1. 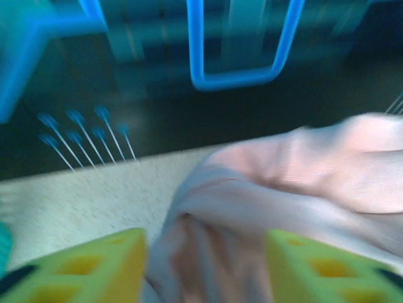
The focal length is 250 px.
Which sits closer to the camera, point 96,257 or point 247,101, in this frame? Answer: Point 96,257.
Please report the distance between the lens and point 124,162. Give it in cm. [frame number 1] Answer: About 44.1 cm.
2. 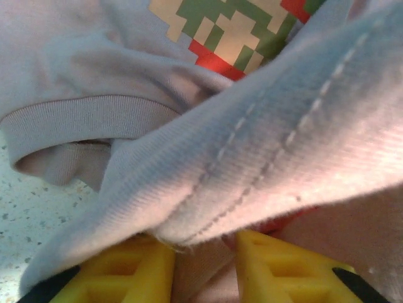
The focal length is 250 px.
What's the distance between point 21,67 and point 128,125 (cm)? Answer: About 6.9 cm.
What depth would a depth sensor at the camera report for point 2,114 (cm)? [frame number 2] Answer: About 12.6 cm.
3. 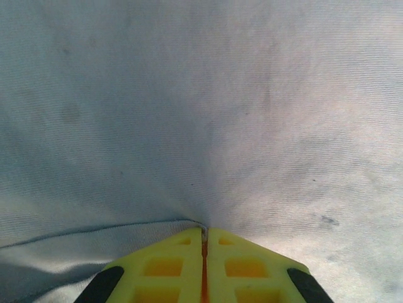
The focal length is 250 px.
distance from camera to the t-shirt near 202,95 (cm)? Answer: About 9.4 cm.
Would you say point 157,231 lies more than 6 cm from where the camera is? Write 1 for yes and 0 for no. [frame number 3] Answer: 1
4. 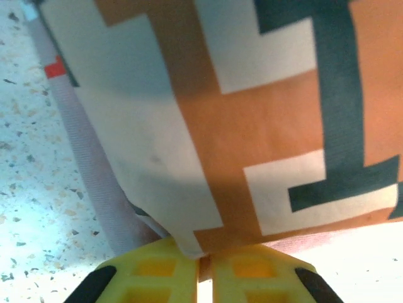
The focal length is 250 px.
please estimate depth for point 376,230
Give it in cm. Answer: About 10.2 cm.
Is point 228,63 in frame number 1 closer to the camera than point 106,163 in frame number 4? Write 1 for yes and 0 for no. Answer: 0
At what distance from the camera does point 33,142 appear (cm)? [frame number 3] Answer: About 8.7 cm.
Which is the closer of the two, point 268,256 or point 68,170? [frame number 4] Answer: Point 268,256.
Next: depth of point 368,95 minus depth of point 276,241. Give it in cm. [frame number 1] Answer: About 34.5 cm.
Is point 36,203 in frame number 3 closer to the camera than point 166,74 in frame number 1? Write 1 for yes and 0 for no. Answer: 1
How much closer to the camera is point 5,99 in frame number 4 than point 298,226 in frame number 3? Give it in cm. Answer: 2.2 cm.
